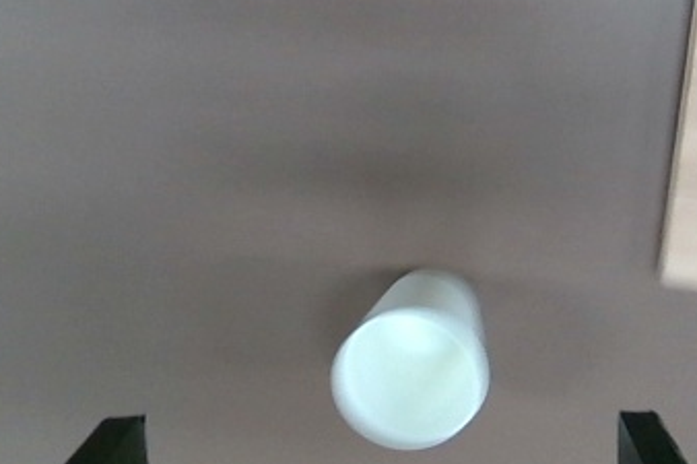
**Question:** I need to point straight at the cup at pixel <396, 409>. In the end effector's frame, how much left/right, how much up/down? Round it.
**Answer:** Shift 1 cm left and 11 cm down.

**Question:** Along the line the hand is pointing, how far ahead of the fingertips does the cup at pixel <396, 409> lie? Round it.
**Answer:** The cup at pixel <396, 409> is 24 cm ahead.

